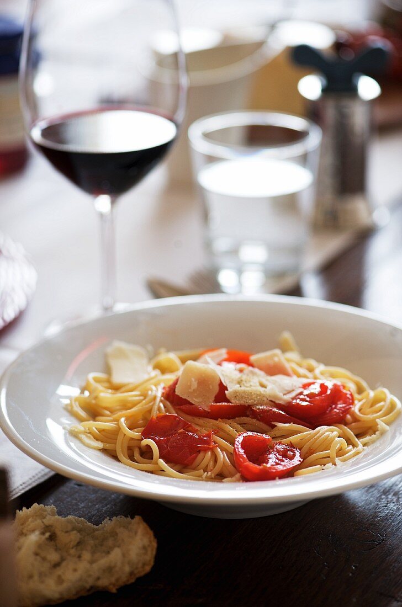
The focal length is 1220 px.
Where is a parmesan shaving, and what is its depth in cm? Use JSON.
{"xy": [127, 363], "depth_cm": 63.0}
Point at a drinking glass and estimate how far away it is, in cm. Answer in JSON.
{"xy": [255, 195], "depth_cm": 77.0}
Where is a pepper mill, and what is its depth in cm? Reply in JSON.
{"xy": [342, 131], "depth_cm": 88.9}
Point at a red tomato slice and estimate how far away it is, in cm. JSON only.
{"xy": [176, 438], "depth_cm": 56.7}
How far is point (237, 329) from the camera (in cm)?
65.9
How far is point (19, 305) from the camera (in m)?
0.754
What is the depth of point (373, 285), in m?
0.797
